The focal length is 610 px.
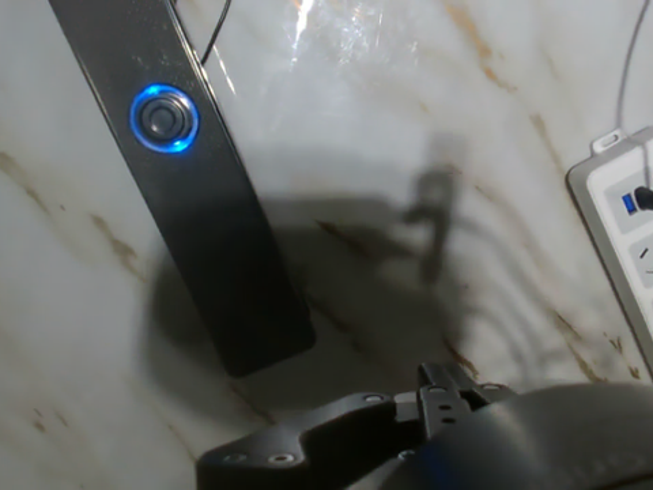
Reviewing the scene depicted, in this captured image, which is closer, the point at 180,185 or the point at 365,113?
the point at 180,185

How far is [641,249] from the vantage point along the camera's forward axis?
1.305ft

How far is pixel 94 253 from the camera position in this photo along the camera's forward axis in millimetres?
414

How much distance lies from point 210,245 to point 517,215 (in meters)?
0.208

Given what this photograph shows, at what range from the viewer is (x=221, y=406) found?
1.453 ft

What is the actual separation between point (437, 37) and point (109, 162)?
8.85 inches

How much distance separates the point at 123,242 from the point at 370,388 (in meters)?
0.200

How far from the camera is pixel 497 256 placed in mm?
426

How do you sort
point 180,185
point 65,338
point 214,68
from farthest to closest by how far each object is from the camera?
point 65,338 → point 214,68 → point 180,185

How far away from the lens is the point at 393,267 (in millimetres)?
425

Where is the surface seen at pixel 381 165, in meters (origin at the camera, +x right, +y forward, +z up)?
(0.037, 0.408, 0.053)

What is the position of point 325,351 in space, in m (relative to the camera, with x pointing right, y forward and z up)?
(0.000, 0.436, -0.076)

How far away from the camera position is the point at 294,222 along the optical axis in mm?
415

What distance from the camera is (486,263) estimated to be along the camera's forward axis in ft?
1.400

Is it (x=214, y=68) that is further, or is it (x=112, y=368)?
(x=112, y=368)

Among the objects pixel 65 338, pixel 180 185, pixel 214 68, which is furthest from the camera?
pixel 65 338

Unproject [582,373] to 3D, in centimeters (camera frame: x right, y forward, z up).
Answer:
(18.9, 44.9, -9.5)

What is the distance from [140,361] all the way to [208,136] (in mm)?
178

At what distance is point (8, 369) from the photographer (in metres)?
0.430

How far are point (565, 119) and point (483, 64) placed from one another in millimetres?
67

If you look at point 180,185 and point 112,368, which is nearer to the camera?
point 180,185

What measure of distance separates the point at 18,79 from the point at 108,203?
91 millimetres

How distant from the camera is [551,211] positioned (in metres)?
0.420
